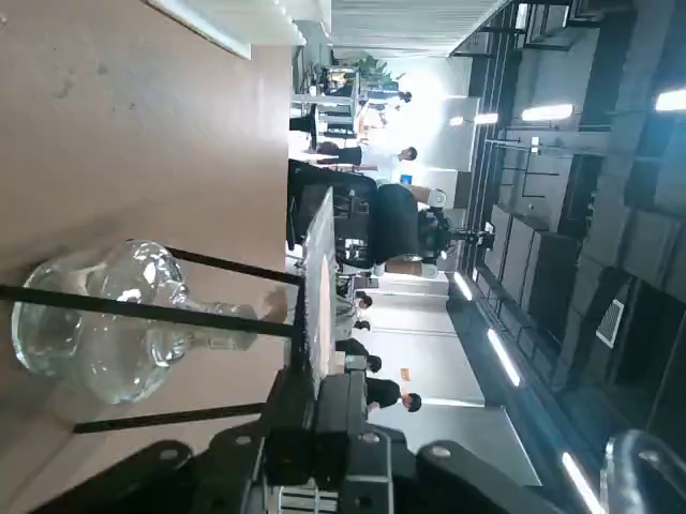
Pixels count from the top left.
The image puts point <137, 69> at a depth of 0.26 meters.
From the viewpoint of this photo, point <224, 99> is 0.41 meters away.
Comparing how far point <615, 361> and point <76, 21> are from the camera, the farther is point <615, 361>.
